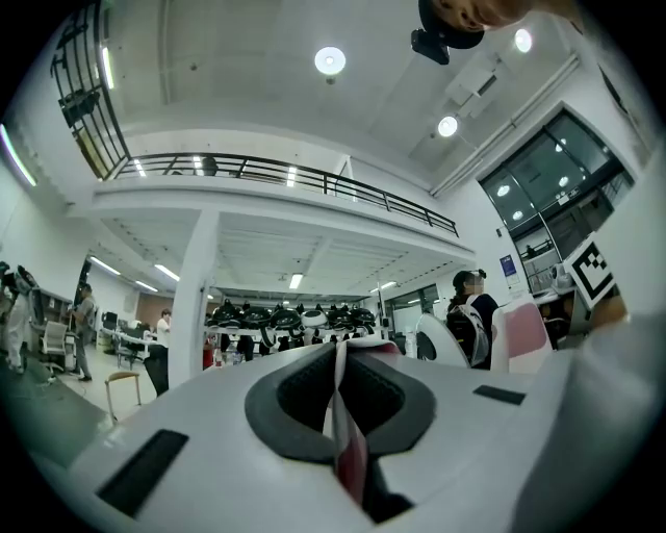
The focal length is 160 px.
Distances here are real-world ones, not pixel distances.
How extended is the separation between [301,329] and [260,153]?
17.980 feet

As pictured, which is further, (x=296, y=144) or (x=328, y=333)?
(x=296, y=144)

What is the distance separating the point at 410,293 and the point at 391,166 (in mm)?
4514

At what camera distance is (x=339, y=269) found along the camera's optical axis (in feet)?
12.565

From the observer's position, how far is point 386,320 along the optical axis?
1805 mm

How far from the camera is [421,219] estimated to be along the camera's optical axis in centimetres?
321.0

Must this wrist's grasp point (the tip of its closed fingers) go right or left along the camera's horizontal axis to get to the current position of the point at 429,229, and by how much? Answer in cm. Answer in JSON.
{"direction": "right", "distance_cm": 174.5}

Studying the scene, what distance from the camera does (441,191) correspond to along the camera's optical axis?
4138mm

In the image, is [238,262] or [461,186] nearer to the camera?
[238,262]

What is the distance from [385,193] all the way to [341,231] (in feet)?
5.516

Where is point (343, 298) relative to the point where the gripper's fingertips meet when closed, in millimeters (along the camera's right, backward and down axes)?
(120, -2033, 422)

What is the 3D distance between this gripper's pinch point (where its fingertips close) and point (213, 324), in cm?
157.6

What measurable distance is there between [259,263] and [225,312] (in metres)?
2.095

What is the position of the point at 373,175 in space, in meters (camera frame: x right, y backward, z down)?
(0.912, -3.405, -2.111)

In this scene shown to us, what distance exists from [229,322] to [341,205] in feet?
6.010

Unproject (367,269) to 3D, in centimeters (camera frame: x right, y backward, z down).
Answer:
(84.6, -395.8, 13.1)

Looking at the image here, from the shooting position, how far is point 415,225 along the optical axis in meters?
2.487

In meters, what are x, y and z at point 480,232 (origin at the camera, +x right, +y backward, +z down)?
(3.856, -3.255, -0.831)

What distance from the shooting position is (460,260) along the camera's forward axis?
3176mm

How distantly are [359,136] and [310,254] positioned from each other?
131.96 inches

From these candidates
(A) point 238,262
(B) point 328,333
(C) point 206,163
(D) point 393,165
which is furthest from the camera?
(D) point 393,165

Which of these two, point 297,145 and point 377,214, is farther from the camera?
point 297,145

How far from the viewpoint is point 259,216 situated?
5.313 feet

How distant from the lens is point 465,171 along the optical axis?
332.7cm

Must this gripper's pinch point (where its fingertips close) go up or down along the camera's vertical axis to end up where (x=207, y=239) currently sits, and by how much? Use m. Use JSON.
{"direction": "up", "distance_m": 0.292}

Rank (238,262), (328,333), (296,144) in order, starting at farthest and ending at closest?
(296,144) → (238,262) → (328,333)

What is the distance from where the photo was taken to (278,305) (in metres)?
1.999
